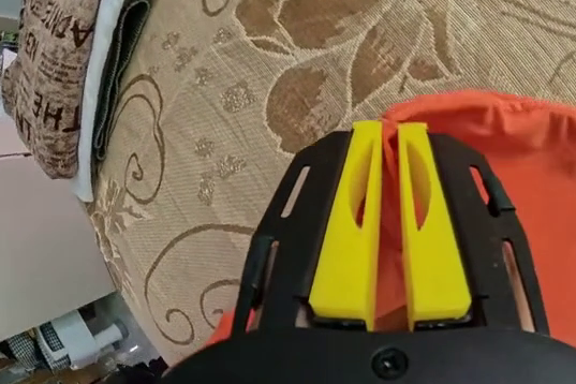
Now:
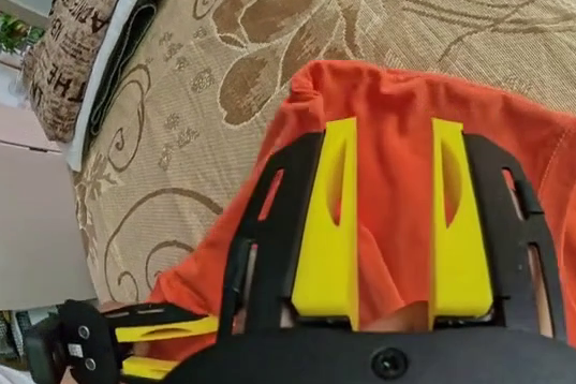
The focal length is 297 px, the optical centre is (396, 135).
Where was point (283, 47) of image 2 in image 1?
[349, 56]
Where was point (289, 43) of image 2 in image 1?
[356, 51]
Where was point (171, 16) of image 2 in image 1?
[171, 11]
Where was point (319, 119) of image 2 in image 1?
hidden
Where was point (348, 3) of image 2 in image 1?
[431, 1]
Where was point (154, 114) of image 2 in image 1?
[178, 138]
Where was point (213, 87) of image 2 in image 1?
[255, 106]
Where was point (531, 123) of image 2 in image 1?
out of view
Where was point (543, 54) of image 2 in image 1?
out of view
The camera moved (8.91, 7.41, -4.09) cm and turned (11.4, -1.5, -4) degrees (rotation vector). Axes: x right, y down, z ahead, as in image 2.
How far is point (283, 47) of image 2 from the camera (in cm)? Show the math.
Match in image 1: (349, 56)
Lens distortion: too large to triangulate
Depth by eye ≈ 29.7 cm
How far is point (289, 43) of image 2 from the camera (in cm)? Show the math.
Match in image 1: (356, 51)
Lens distortion: too large to triangulate
Depth by eye ≈ 29.6 cm
